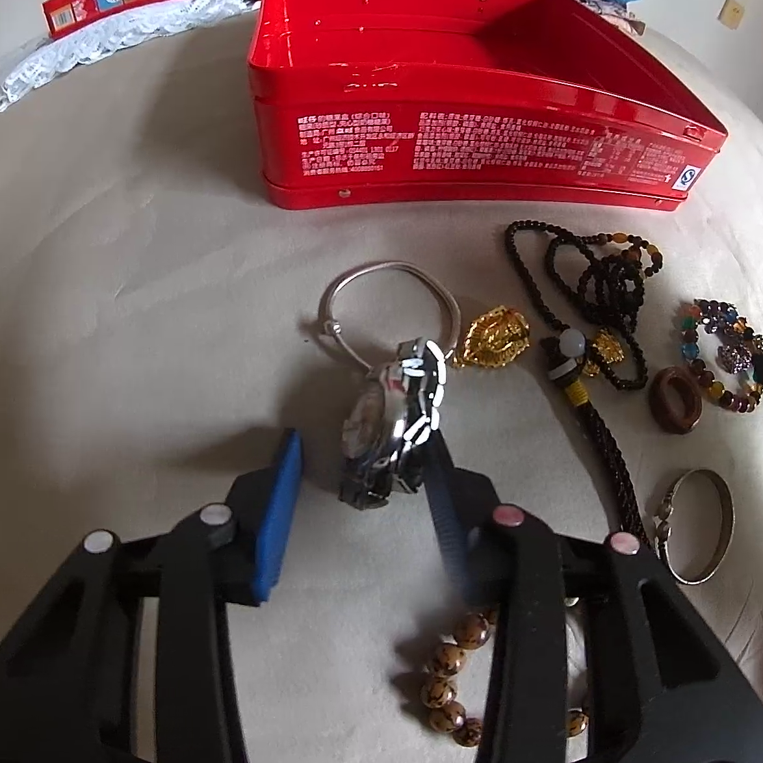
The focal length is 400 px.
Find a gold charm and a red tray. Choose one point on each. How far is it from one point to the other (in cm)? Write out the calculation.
Gold charm: pixel (496, 338), depth ≈ 13.3 cm
Red tray: pixel (398, 80), depth ≈ 11.2 cm
Difference across the image ≈ 9.3 cm
Depth difference = 13.3 - 11.2 = 2.1 cm
Total distance = sqrt(difference across the image^2 + depth difference^2) = sqrt(9.3^2 + 2.1^2) = 9.5 cm
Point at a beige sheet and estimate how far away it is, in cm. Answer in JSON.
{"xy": [88, 338], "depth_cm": 13.4}
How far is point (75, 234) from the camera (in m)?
0.157
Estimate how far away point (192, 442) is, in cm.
12.0
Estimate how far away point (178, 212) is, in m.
0.161
